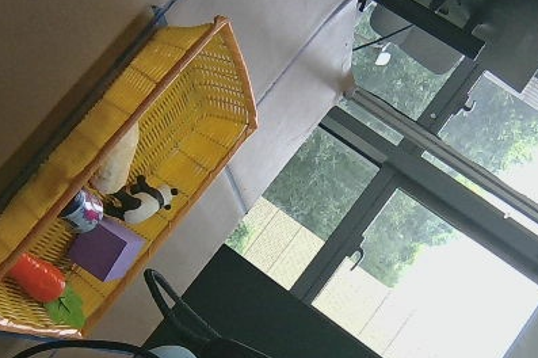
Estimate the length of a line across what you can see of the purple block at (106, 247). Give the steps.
Actual size ≈ 7.0 cm
Endpoints: (91, 272), (121, 225)
Size in pixels = √((121 - 91)² + (272 - 225)²) = 56 px
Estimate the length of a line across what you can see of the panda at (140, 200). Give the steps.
Actual size ≈ 5.8 cm
Endpoints: (130, 224), (147, 184)
Size in pixels = √((147 - 130)² + (224 - 184)²) = 43 px
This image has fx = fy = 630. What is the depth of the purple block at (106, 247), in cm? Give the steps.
Depth = focal length · actual size / size in pixels = 630 · 7.0 / 56 = 78.8 cm
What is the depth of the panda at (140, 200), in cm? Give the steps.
Depth = focal length · actual size / size in pixels = 630 · 5.8 / 43 = 85.0 cm
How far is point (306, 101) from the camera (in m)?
1.322
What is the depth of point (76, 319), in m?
0.818
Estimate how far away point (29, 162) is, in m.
0.639
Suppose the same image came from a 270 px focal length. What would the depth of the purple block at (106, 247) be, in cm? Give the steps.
Depth = focal length · actual size / size in pixels = 270 · 7.0 / 56 = 33.8 cm
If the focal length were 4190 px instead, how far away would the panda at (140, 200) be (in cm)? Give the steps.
Depth = focal length · actual size / size in pixels = 4190 · 5.8 / 43 = 565.2 cm
